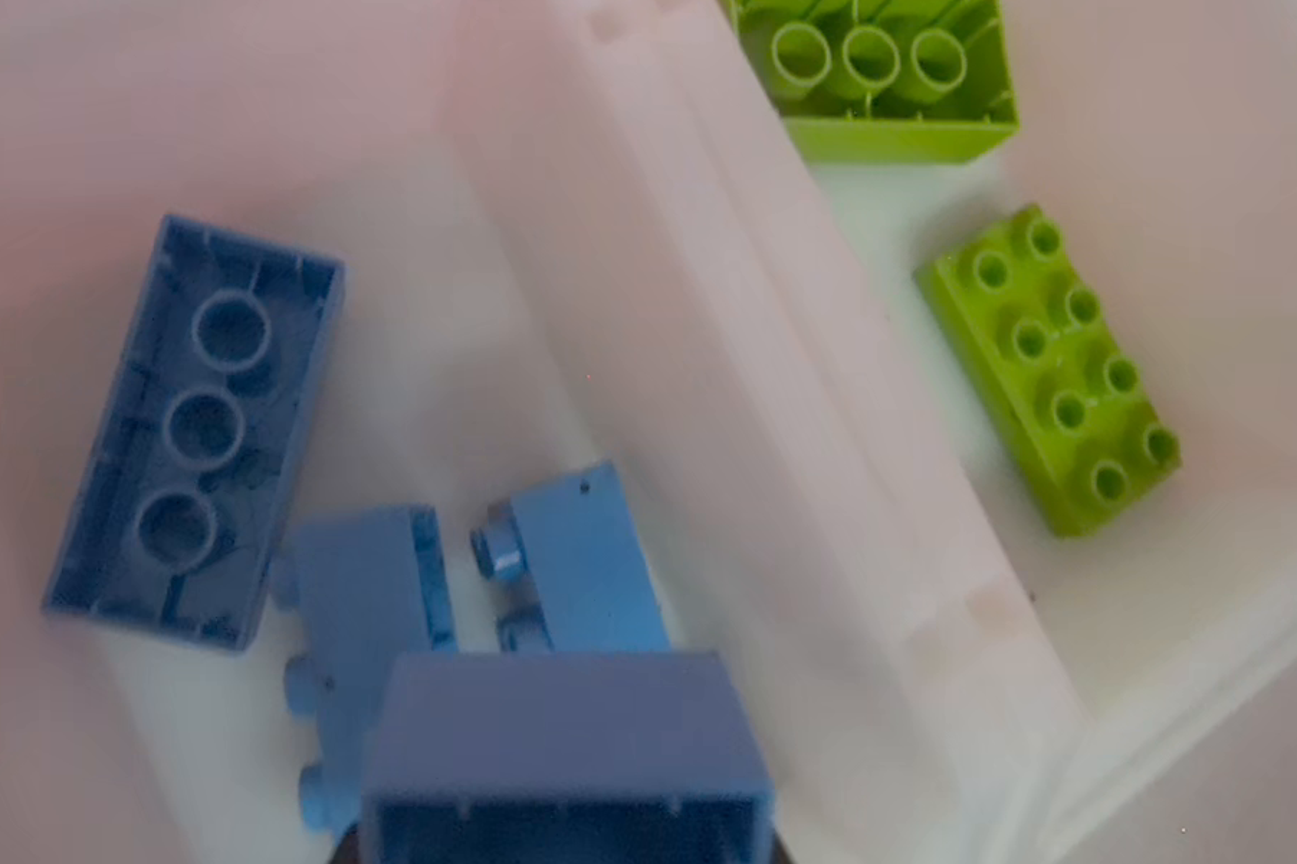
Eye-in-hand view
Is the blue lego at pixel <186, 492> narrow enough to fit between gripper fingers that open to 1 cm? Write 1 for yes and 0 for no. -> 0
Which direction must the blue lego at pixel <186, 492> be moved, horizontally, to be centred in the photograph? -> right
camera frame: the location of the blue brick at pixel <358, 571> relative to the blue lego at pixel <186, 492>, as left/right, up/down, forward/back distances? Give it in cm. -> 3.0 cm right; 1.1 cm down; 0.6 cm back
